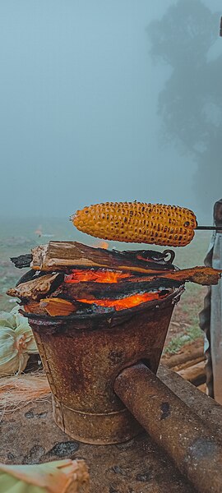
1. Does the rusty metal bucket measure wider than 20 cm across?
yes
